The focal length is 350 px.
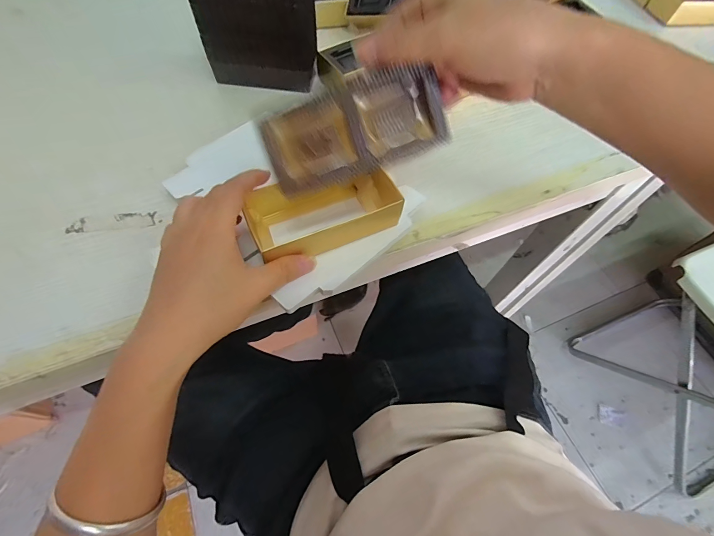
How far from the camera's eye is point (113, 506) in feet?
0.590

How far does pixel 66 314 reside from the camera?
0.249 metres

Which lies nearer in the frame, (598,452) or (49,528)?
(49,528)

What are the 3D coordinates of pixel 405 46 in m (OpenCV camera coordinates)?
(0.027, -0.122, 0.193)

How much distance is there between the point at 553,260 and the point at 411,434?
0.424 meters

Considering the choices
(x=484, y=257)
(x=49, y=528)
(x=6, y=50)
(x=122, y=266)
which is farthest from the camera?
(x=484, y=257)

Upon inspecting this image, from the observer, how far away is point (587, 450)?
2.919ft

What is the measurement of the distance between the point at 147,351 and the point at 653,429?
1191 millimetres

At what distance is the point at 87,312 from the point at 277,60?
29.5 centimetres

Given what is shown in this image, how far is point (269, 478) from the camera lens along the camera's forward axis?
13.74 inches

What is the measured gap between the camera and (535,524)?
7.80 inches

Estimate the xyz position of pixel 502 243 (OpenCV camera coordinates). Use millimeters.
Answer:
(473, -79, 1137)

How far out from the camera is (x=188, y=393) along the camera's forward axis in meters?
0.380

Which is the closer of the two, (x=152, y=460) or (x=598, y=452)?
(x=152, y=460)

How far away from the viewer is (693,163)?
187 mm

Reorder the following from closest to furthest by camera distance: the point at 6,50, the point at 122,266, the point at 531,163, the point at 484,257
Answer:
the point at 122,266 → the point at 531,163 → the point at 6,50 → the point at 484,257

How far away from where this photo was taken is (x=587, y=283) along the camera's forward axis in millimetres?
1166

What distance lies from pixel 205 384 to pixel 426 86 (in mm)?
369

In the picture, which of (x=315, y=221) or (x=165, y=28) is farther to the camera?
(x=165, y=28)

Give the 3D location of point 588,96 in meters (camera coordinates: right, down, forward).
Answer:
(0.127, -0.094, 0.191)

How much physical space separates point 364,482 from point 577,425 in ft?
2.872

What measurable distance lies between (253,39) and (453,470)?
428mm

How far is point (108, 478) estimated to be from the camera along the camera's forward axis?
17.9 cm
